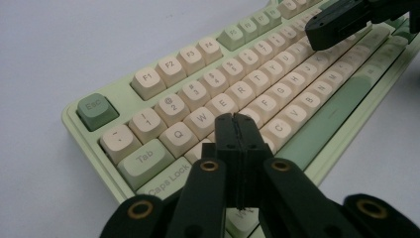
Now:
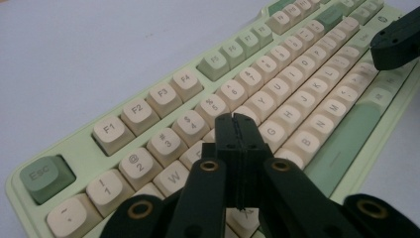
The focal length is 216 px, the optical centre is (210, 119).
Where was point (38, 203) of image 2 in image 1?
[90, 130]
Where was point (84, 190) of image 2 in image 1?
[127, 123]
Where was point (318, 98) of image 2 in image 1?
[320, 70]
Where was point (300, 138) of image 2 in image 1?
[304, 97]
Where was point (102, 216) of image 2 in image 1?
[142, 143]
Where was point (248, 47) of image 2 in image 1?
[261, 25]
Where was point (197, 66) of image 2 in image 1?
[217, 38]
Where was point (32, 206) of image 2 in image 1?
[86, 132]
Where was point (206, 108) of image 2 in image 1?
[227, 69]
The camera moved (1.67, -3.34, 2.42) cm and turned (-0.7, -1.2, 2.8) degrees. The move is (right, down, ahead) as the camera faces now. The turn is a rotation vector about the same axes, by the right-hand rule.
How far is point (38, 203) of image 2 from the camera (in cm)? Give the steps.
In image 1: (90, 130)
Lens distortion: small
Corrected for the turn = (90, 130) rotated by (0.7, 1.2, -2.8) degrees = (97, 133)
Shift in y = 133 - 203 = -70 px
Pixels from centre = 133 - 119 = 14 px
Depth = (focal length * move down - pixels from centre * move ahead) / shift = (216 * (-3.34) - 14 * 2.42) / (-70) = (-721.44 - 33.88) / (-70) = -755.32 / (-70) = 10.8 cm
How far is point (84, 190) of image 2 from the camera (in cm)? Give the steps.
In image 1: (127, 123)
Lens distortion: small
Corrected for the turn = (127, 123) rotated by (0.7, 1.2, -2.8) degrees = (132, 124)
Shift in y = 124 - 190 = -66 px
Pixels from centre = 124 - 119 = 5 px
Depth = (focal length * move down - pixels from centre * move ahead) / shift = (216 * (-3.34) - 5 * 2.42) / (-66) = (-721.44 - 12.1) / (-66) = -733.54 / (-66) = 11.1 cm
